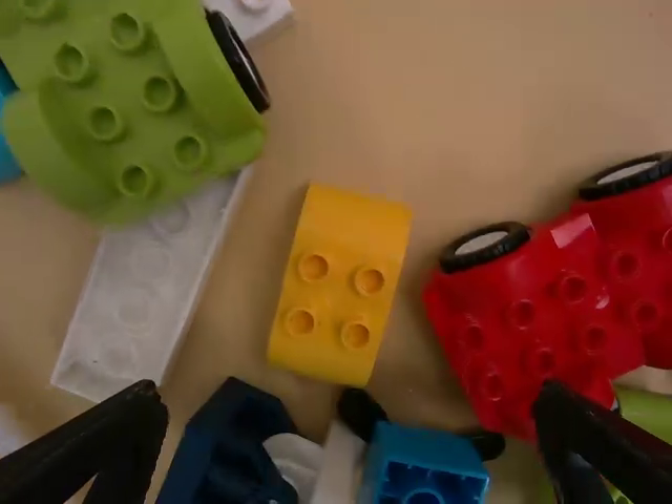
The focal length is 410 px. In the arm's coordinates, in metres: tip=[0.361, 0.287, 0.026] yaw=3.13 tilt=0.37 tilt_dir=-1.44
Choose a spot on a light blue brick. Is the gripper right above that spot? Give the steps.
Light blue brick: at (425, 466)
Going straight down, the gripper lands at: (352, 363)
Gap right in the image ≈ 0.021 m
Gap up in the image ≈ -0.026 m
Image right, in the arm's axes = (cos(yaw), sin(yaw)) = (cos(3.13), sin(3.13)) = (-1.000, 0.012)
Image up, in the arm's axes = (-sin(yaw), cos(yaw)) = (-0.012, -1.000)
Move = gap right * image right + gap up * image up = 0.021 * (-1.000, 0.012) + (-0.026) * (-0.012, -1.000) = (-0.021, 0.026) m
Target = tip + move = (0.361, 0.287) + (-0.021, 0.026) = (0.340, 0.313) m
Distance to move = sqrt((-0.021)^2 + 0.026^2) = 0.033 m
Lined up (within 0.02 m)? 0.033 >= 0.02, so no
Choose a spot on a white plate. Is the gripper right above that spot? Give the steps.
White plate: at (148, 285)
Going straight down, the gripper lands at: (352, 363)
Gap right in the image ≈ -0.063 m
Gap up in the image ≈ 0.023 m
Image right, in the arm's axes = (cos(yaw), sin(yaw)) = (cos(3.13), sin(3.13)) = (-1.000, 0.012)
Image up, in the arm's axes = (-sin(yaw), cos(yaw)) = (-0.012, -1.000)
Move = gap right * image right + gap up * image up = -0.063 * (-1.000, 0.012) + 0.023 * (-0.012, -1.000) = (0.063, -0.024) m
Target = tip + move = (0.361, 0.287) + (0.063, -0.024) = (0.424, 0.263) m
Distance to move = sqrt(0.063^2 + (-0.024)^2) = 0.067 m
Lined up (within 0.02 m)? 0.067 >= 0.02, so no
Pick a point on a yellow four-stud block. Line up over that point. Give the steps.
Yellow four-stud block: at (341, 285)
Going straight down, the gripper lands at: (352, 363)
Gap right in the image ≈ -0.002 m
Gap up in the image ≈ 0.024 m
Image right, in the arm's axes = (cos(yaw), sin(yaw)) = (cos(3.13), sin(3.13)) = (-1.000, 0.012)
Image up, in the arm's axes = (-sin(yaw), cos(yaw)) = (-0.012, -1.000)
Move = gap right * image right + gap up * image up = -0.002 * (-1.000, 0.012) + 0.024 * (-0.012, -1.000) = (0.002, -0.024) m
Target = tip + move = (0.361, 0.287) + (0.002, -0.024) = (0.363, 0.263) m
Distance to move = sqrt(0.002^2 + (-0.024)^2) = 0.024 m
Lined up before the move (within 0.02 m)? 0.024 >= 0.02, so no
